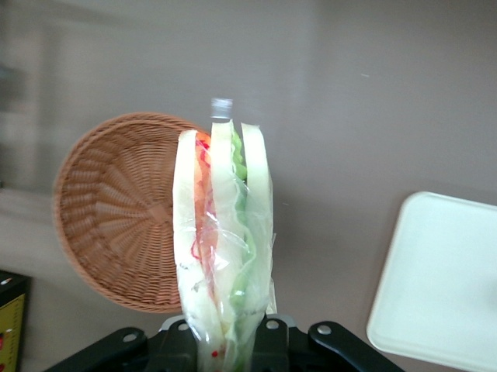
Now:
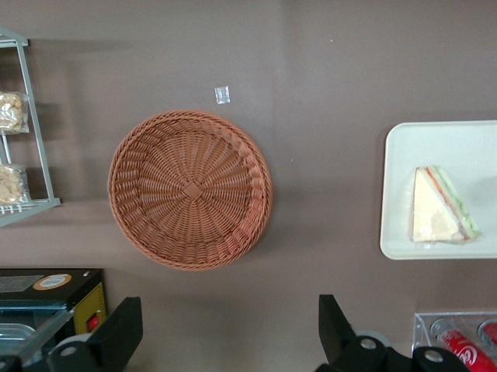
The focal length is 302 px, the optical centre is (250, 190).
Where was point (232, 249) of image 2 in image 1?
hidden
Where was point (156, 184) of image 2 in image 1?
[118, 195]
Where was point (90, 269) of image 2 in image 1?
[15, 275]
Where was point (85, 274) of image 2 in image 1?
[4, 282]
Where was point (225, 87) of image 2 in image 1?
[226, 100]
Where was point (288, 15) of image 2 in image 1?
[320, 34]
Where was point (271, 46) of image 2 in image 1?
[292, 64]
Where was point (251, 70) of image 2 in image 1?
[261, 87]
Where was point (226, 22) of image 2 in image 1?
[245, 24]
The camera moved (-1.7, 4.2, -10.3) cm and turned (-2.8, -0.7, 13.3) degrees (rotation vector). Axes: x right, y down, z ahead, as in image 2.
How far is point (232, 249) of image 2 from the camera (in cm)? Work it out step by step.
In image 1: hidden, so can't triangulate
Estimated depth ≈ 56.4 cm
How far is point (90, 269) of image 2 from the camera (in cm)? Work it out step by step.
In image 1: (15, 275)
Lens distortion: small
Without the rotation = (15, 275) rotated by (2.8, 0.7, -13.3) degrees = (48, 308)
Shift in x = 48 - 90 = -42 px
Pixels from centre = 48 - 250 = -202 px
Depth = (focal length * move right - pixels from centre * move ahead) / shift = (302 * (-1.7) - (-202) * (-10.3)) / (-42) = (-513.4 - 2080.6) / (-42) = -2594 / (-42) = 61.8 cm
